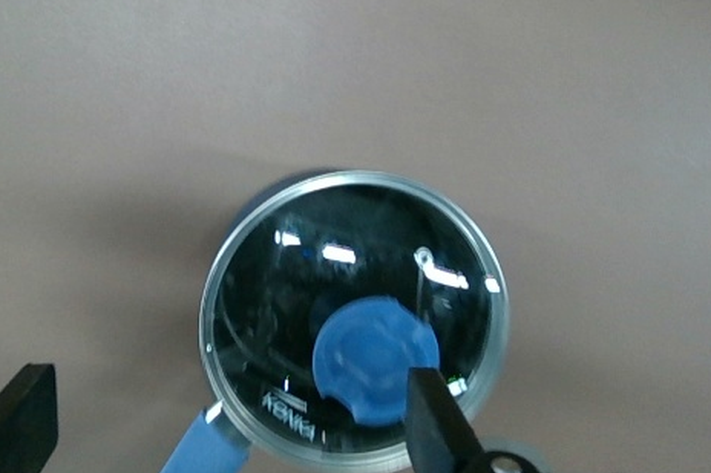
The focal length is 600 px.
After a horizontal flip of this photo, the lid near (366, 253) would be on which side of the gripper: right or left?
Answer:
left
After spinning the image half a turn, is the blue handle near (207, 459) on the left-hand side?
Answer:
no
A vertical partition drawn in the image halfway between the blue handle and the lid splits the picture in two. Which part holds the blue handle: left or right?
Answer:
left
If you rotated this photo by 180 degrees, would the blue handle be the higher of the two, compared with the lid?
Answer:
yes
